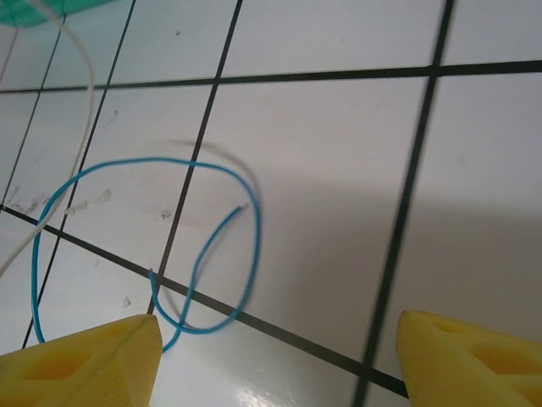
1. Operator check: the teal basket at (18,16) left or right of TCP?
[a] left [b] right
[a]
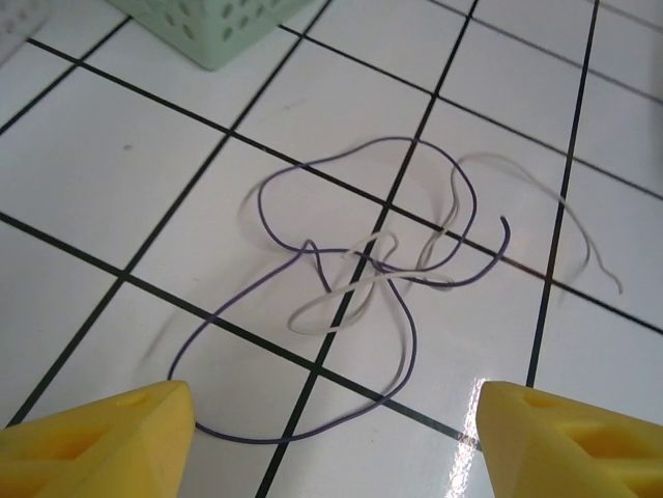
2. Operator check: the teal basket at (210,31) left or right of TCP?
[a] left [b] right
[a]
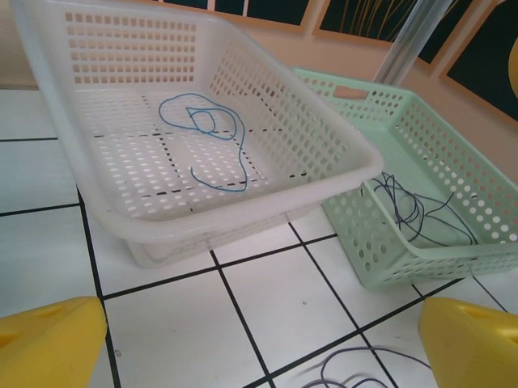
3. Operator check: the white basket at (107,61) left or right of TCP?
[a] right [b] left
[b]
